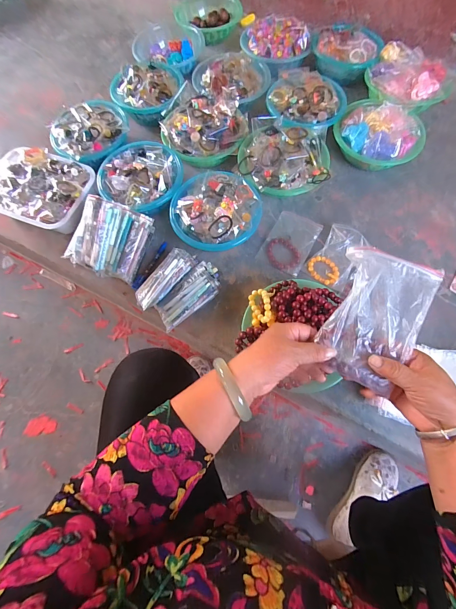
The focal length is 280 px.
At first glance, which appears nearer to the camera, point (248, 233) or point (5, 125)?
point (248, 233)

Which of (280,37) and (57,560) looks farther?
(280,37)

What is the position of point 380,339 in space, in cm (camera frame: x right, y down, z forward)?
(18.0, 4.1, 33.0)

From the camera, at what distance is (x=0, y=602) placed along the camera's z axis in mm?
180

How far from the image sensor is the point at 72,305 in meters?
0.893

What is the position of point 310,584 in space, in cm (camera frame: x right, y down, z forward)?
(6.8, 23.1, 23.1)

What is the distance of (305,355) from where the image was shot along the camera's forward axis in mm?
315

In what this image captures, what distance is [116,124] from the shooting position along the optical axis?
79.4cm

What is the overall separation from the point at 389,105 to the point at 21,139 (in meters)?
1.127

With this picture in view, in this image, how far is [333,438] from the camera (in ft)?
2.465

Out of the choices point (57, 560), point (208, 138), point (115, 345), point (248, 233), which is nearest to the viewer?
point (57, 560)

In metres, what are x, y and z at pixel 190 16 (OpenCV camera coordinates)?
(-0.143, -1.089, 1.060)

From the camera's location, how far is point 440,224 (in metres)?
0.741

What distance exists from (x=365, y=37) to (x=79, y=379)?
139.9cm

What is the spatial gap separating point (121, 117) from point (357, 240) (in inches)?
29.07

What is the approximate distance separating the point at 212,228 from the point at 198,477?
515 millimetres

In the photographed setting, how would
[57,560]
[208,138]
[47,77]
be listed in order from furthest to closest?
[47,77] → [208,138] → [57,560]

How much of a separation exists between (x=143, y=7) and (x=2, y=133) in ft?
2.658

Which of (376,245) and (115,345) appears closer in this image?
(376,245)

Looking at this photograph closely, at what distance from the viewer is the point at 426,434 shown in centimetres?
31.4

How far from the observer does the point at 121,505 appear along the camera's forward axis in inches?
10.40

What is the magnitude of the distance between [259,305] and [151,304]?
24.6 centimetres

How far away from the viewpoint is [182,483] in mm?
289
